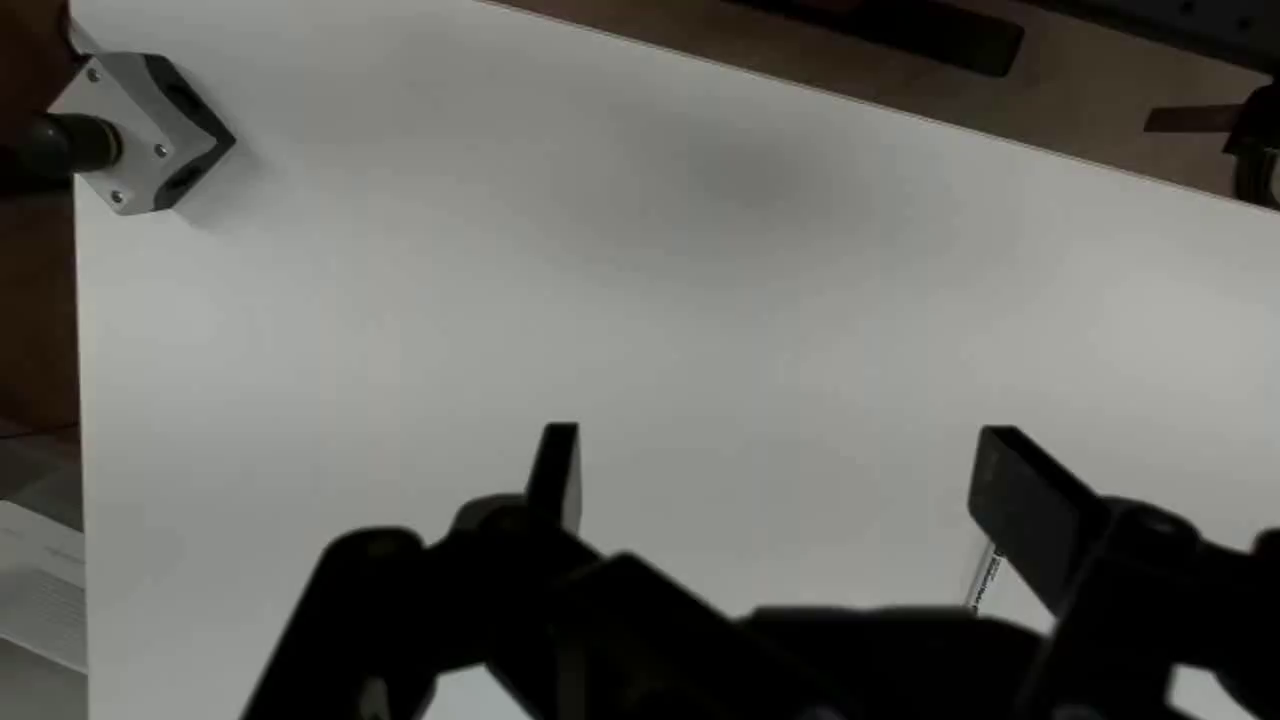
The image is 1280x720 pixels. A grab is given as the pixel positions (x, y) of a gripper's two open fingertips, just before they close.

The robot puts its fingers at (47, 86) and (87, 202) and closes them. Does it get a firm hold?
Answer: Yes

